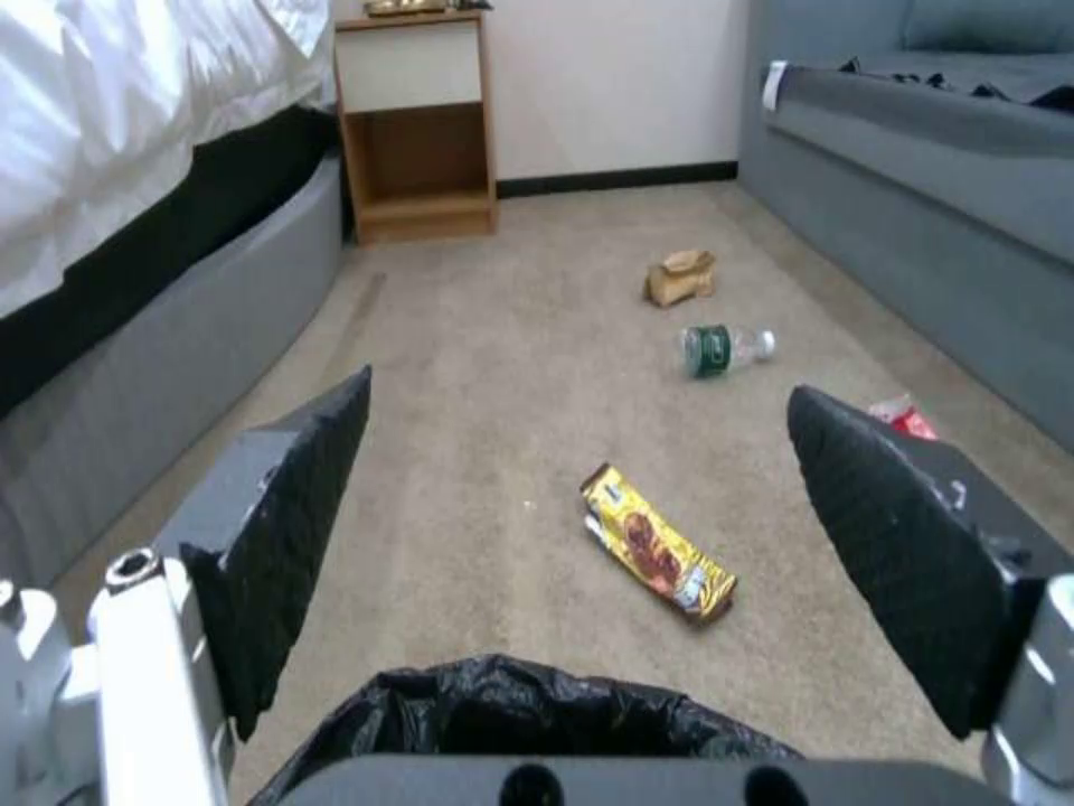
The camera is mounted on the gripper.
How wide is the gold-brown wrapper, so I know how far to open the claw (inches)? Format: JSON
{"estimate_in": 2.8}
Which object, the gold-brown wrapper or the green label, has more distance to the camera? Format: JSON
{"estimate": "green label"}
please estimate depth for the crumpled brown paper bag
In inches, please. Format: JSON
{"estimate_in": 45.5}
